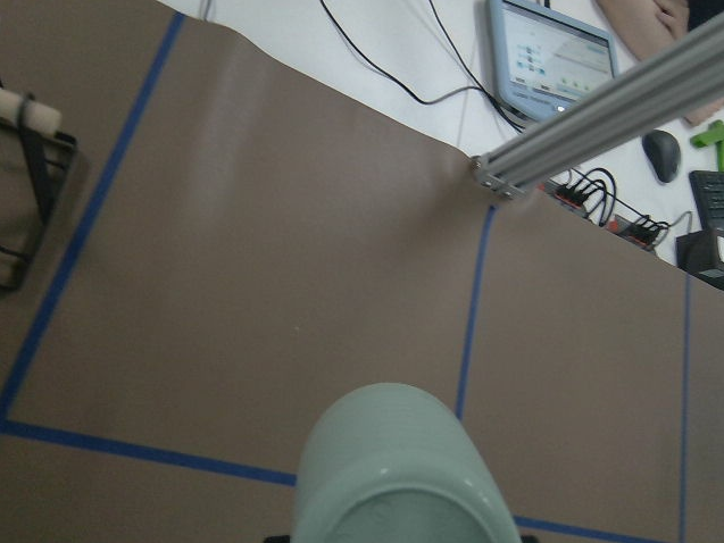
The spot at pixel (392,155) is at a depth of 58.3 centimeters.
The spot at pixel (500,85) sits 75.8 centimeters from the camera.
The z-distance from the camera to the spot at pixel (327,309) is 50.3 centimeters.
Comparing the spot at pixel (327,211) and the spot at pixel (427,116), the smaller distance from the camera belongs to the spot at pixel (327,211).
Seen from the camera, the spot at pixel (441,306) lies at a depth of 55.7 centimeters.
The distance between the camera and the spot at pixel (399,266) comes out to 55.1 centimeters.
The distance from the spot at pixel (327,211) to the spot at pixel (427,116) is 23.9 centimeters.
